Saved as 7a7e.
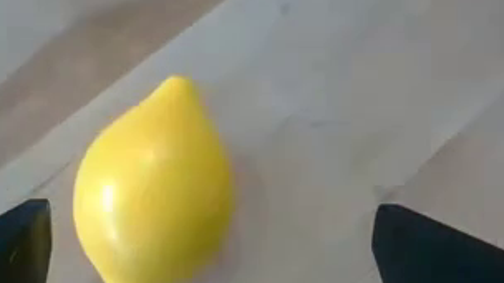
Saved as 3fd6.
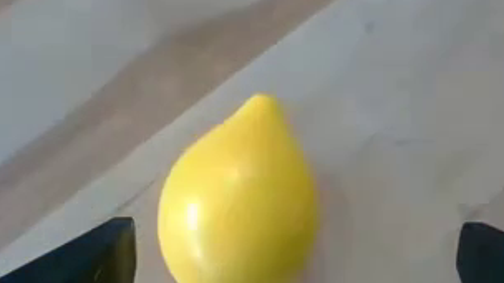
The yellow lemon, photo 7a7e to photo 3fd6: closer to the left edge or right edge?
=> Right edge
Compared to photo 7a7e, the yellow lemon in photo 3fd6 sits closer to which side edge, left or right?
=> Right
